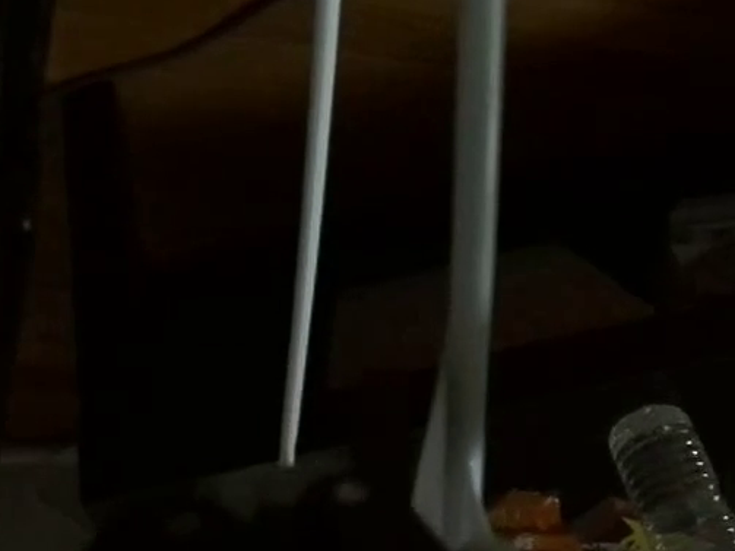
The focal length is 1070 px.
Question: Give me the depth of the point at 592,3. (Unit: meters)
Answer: 1.053 meters

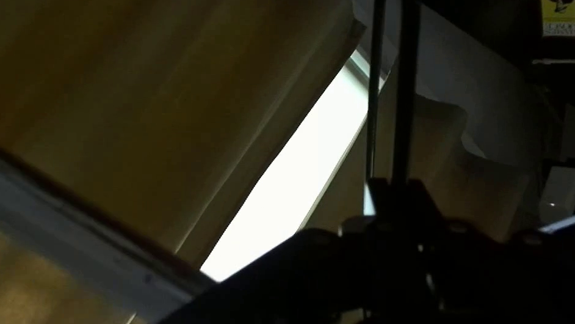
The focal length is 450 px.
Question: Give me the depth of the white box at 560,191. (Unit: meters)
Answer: 1.594 meters

